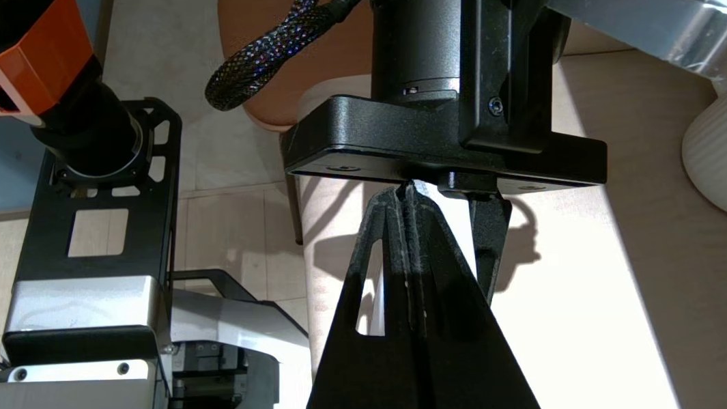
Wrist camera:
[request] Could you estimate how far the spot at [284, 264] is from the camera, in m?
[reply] I'd say 1.128 m.
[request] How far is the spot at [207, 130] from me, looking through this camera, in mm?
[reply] It's 1349 mm away.
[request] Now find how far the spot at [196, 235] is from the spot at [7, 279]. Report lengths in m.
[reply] It comes to 0.530 m.
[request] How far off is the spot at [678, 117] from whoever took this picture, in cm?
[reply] Looks like 33.3 cm.
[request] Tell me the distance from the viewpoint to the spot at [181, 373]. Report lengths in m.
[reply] That's 0.818 m.
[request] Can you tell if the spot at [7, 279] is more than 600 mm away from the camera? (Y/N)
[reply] Y
